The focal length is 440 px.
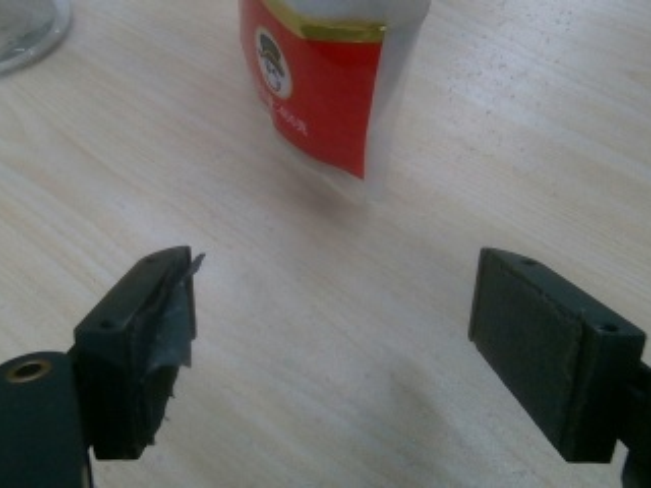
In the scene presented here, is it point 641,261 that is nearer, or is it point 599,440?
point 599,440

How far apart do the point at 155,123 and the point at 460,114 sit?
125mm

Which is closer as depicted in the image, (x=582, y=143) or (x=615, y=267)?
(x=615, y=267)

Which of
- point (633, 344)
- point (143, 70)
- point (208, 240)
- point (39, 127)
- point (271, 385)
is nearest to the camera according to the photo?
point (633, 344)

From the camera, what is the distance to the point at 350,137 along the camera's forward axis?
0.14 meters

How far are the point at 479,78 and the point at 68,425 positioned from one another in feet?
0.66

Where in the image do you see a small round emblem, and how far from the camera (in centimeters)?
(273, 64), 13.3 centimeters

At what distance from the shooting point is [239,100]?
7.19 inches

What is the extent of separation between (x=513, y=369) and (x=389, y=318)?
5.3 cm

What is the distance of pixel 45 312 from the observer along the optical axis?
0.13 metres

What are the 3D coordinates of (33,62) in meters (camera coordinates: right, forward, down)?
(-0.131, 0.188, -0.082)

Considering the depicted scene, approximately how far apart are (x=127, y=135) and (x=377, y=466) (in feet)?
0.48

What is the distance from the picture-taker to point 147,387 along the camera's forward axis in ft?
0.22

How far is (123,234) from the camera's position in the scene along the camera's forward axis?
14.5 centimetres

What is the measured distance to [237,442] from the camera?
11.6 centimetres

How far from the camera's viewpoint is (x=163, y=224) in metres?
0.15

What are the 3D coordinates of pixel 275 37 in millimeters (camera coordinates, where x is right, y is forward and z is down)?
(-14, 124, -59)

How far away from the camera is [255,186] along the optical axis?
0.16 m
